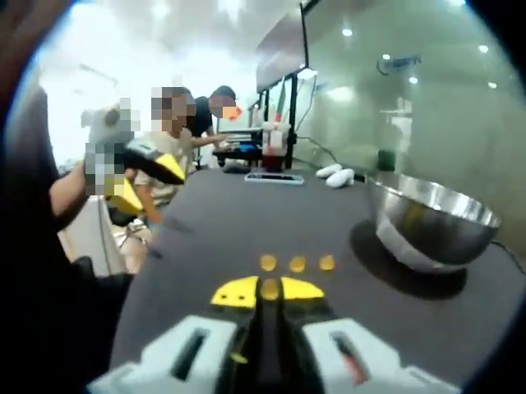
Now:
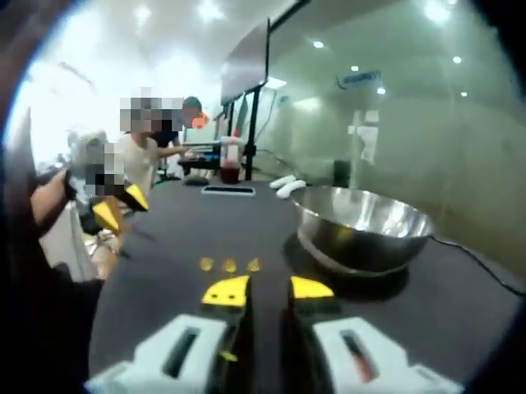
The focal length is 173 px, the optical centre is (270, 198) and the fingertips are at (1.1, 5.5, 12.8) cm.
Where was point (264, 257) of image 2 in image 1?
[333, 252]
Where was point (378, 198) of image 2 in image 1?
[444, 189]
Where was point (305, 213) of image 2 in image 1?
[389, 193]
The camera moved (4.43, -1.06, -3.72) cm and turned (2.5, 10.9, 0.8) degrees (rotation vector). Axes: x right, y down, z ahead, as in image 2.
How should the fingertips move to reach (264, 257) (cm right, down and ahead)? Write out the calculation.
Same point in image 1: (333, 252)
Lens distortion: too large to triangulate
Depth by eye ≈ 22.9 cm
Right of the camera ≈ -0.7 cm
Down from the camera ≈ 8.3 cm
Offset = (right, down, depth) − fingertips = (-0.7, 8.3, 22.9) − (1.1, 5.5, 12.8) = (-1.8, 2.8, 10.1) cm
Would the fingertips close on that exact spot? no
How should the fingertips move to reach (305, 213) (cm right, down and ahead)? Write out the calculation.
Same point in image 1: (389, 193)
Lens distortion: too large to triangulate
Depth by eye ≈ 16.1 cm
Right of the camera = (x − centre x) × depth / focal length = (305 − 270) × 16.1 / 173 = 3.3 cm
Down from the camera = (y − centre y) × depth / focal length = (213 − 198) × 16.1 / 173 = 1.4 cm
Offset = (right, down, depth) − fingertips = (3.3, 1.4, 16.1) − (1.1, 5.5, 12.8) = (2.2, -4.1, 3.3) cm
Would the fingertips close on that exact spot? no
